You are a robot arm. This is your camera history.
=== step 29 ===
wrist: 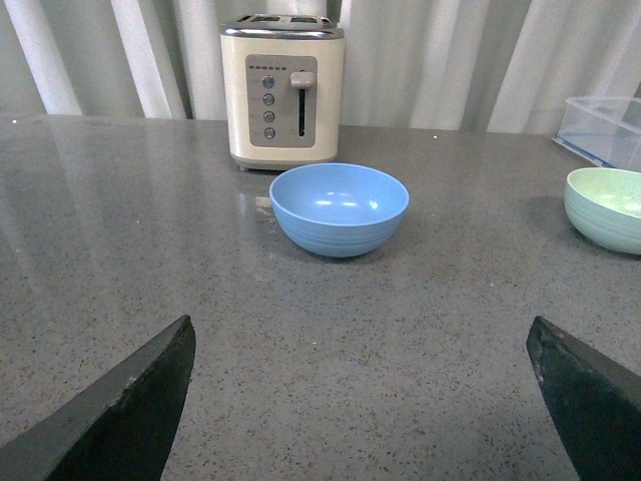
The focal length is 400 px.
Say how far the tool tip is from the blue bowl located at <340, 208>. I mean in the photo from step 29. roughly 34.9 cm
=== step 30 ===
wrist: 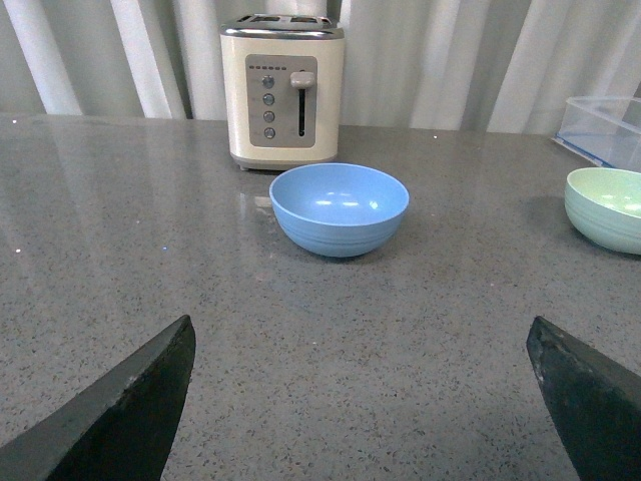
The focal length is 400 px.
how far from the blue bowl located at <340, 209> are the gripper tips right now roughly 34.8 cm
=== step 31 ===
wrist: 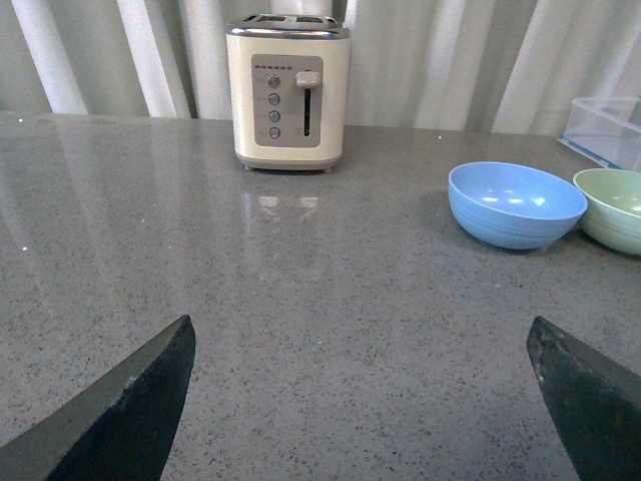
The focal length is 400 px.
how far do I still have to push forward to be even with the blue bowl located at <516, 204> roughly 35.7 cm
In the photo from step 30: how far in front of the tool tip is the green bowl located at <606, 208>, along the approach roughly 27.8 cm
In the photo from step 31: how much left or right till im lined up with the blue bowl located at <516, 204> right by 22.6 cm
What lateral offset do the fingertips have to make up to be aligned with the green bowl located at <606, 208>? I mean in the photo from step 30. right by 27.3 cm
